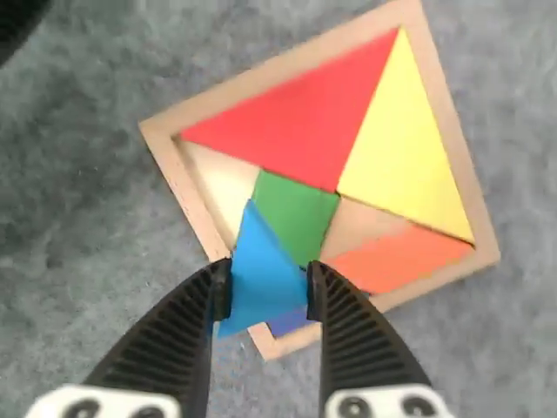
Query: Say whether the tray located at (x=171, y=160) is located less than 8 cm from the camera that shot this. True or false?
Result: false
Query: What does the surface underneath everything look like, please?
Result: It is a mottled grey surface, a bit like concrete or stone.
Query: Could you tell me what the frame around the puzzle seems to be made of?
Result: The frame seems to be made of light-coloured wood.
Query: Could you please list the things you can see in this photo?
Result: I can see a gripper holding a blue piece, and a frame holding red, yellow, green, orange and bluish-purple pieces.
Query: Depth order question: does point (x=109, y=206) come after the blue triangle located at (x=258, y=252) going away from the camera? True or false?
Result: true
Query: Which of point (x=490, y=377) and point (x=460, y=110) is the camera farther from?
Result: point (x=490, y=377)
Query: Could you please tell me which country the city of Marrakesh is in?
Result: Morocco
